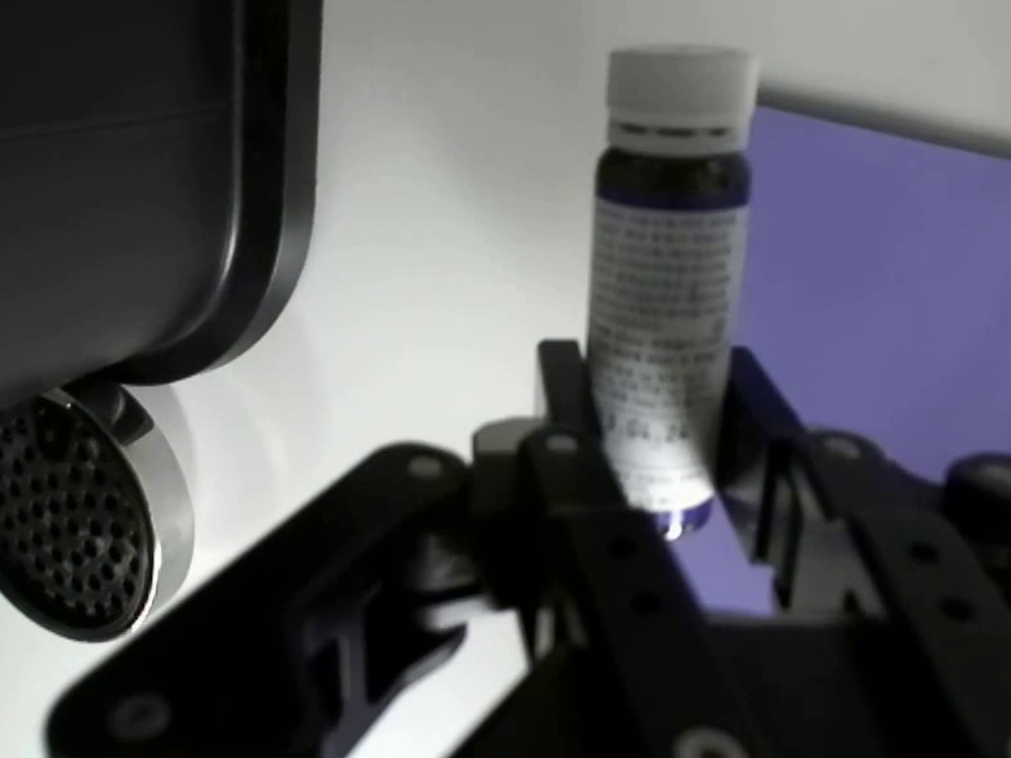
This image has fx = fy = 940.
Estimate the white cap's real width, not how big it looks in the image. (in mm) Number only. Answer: 21
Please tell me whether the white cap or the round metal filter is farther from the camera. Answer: round metal filter
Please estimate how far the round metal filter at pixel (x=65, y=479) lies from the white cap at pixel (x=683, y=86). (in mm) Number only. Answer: 229
